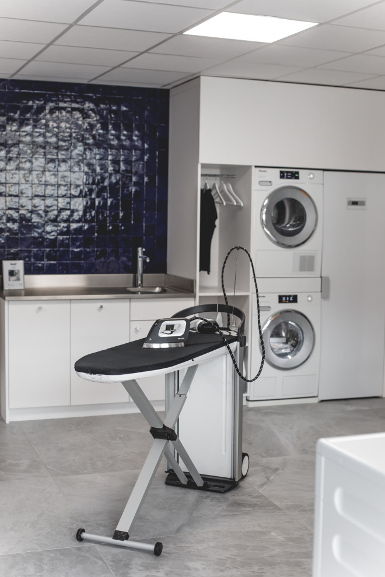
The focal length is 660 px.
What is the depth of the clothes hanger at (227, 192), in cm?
521.9
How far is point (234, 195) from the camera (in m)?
5.24
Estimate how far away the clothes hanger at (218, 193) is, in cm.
525.0
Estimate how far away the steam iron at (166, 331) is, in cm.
311.7
